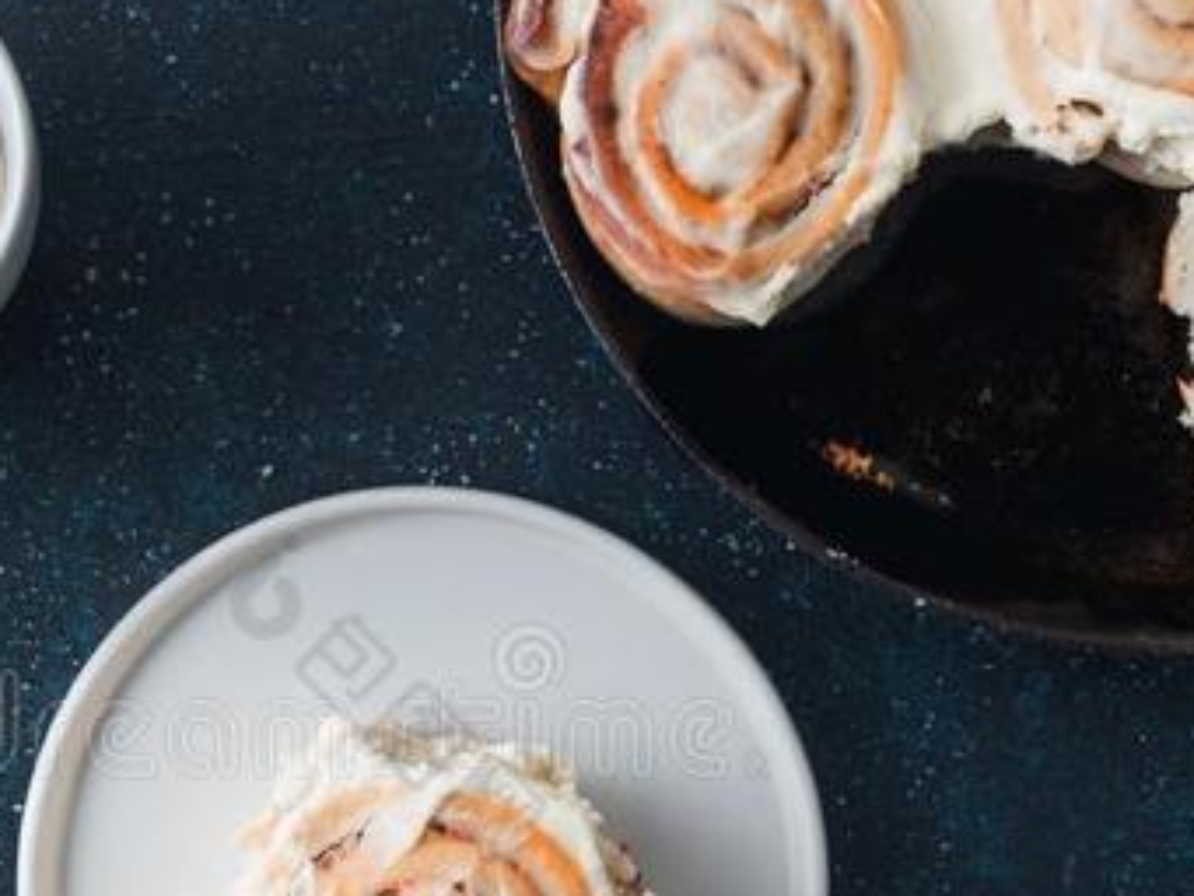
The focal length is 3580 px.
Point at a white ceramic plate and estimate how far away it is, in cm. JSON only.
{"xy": [488, 673], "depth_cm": 67.4}
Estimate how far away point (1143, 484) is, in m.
0.648
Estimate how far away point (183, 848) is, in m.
0.680
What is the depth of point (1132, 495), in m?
0.648
